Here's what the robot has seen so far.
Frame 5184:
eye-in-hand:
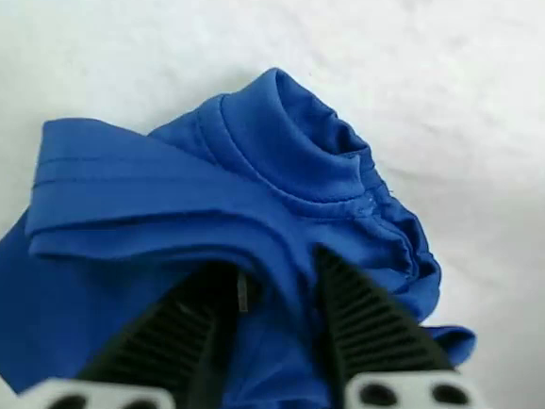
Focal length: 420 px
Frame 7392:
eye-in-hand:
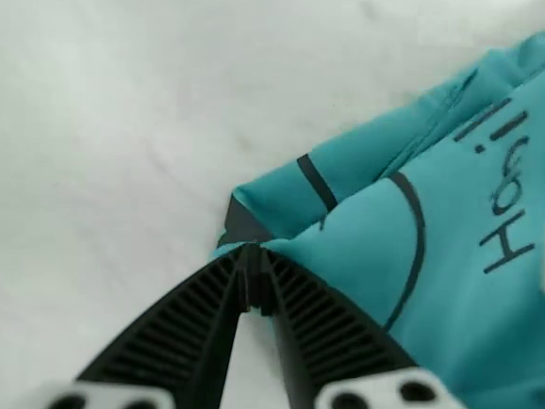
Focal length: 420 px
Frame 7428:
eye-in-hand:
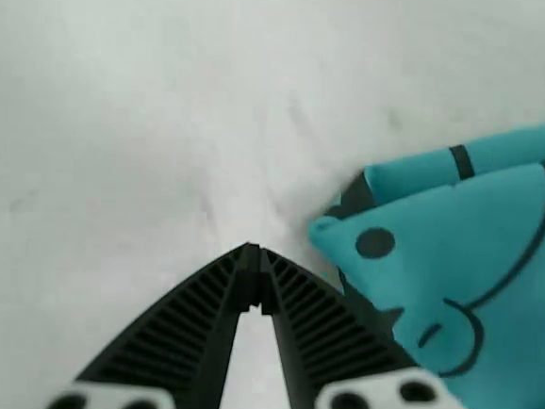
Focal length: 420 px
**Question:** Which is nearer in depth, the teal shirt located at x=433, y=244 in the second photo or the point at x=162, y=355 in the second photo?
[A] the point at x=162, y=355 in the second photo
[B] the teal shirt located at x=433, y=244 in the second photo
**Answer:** A

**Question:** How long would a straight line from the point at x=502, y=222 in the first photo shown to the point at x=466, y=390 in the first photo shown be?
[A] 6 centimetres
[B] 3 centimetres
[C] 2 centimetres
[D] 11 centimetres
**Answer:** D

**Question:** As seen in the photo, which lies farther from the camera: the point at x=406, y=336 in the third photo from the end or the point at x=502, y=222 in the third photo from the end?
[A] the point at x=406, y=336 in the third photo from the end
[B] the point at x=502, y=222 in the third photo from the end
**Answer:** B

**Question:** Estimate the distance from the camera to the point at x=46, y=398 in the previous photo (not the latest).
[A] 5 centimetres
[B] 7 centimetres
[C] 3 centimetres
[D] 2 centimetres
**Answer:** B

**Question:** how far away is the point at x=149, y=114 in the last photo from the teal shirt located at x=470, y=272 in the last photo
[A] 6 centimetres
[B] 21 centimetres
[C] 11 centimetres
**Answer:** C

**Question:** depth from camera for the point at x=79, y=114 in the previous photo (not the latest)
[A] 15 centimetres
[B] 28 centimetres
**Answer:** A

